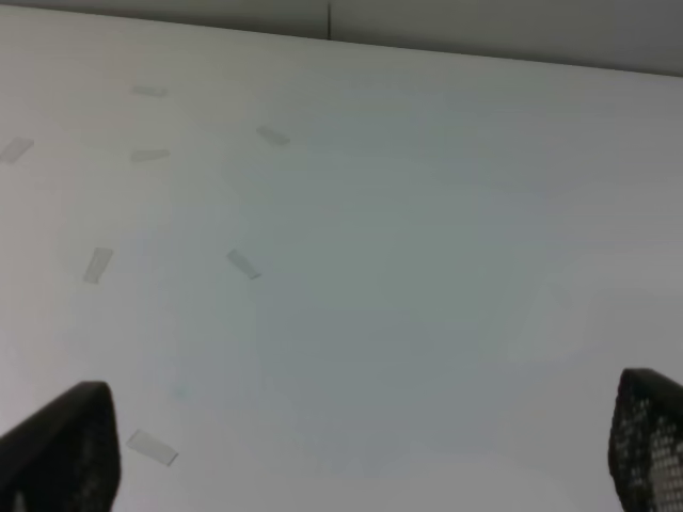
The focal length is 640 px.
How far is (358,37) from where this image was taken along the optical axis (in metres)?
0.686

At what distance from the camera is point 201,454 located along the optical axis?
36.5cm

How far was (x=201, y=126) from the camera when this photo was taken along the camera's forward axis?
0.562 m

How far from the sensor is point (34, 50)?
0.626 metres

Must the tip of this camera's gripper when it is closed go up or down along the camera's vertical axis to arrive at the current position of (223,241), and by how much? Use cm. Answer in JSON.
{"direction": "up", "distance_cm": 4.4}

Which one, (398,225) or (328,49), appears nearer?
(398,225)

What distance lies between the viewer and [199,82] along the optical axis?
60.6cm

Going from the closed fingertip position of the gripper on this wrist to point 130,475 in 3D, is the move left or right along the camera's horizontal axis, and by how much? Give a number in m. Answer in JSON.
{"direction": "left", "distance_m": 0.120}

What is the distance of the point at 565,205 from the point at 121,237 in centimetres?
34.3

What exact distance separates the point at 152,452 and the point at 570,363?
0.264 meters

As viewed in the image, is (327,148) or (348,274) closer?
(348,274)

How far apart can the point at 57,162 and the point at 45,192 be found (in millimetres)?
36

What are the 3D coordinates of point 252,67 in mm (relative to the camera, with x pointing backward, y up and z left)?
(-628, 186, 85)

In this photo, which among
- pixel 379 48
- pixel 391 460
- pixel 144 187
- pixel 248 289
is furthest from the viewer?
pixel 379 48

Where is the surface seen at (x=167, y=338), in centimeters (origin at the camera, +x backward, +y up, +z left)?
(-41.7, -5.1, 11.2)

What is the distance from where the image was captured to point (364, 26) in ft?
2.217

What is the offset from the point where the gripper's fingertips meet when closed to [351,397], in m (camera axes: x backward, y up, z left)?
(-0.276, -0.054, -0.003)

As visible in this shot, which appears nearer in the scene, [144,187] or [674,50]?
[144,187]

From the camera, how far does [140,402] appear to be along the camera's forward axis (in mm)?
388

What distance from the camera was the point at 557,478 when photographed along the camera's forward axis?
0.367 meters

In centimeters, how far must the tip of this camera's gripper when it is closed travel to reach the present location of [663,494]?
5.0

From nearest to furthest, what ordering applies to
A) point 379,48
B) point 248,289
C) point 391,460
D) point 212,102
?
point 391,460 < point 248,289 < point 212,102 < point 379,48

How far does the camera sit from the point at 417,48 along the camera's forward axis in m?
0.687

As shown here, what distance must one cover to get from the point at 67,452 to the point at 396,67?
59.2cm

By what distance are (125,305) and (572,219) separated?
0.341m

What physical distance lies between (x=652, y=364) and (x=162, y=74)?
18.94 inches

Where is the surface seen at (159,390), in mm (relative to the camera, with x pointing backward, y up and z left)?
(-393, -80, 109)
